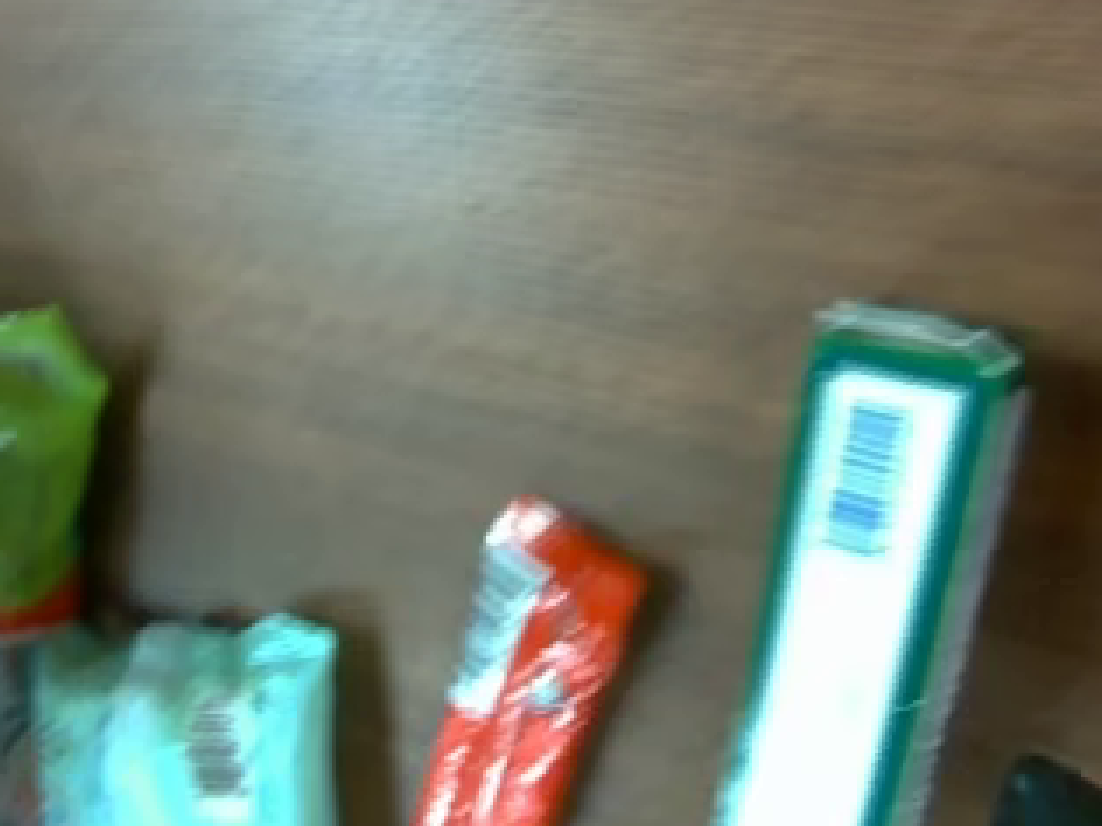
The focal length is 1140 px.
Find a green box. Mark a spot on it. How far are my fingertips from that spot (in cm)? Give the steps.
Where the fingertips would meet: pixel (451, 809), depth ≈ 9.5 cm
Green box: pixel (911, 397), depth ≈ 15.2 cm
Forward = object depth − fingertip depth = 15.2 − 9.5 = 5.7 cm
Right of the fingertips ≈ 6.2 cm
Down from the fingertips ≈ -3.4 cm
Straight-line distance = √(forward² + right² + down²) = √(5.7² + 6.2² + (-3.4)²) = 9.1 cm
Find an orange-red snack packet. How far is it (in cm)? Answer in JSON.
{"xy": [561, 586], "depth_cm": 21.1}
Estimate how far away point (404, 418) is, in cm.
23.3
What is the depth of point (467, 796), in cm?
22.5
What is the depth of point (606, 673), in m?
0.207
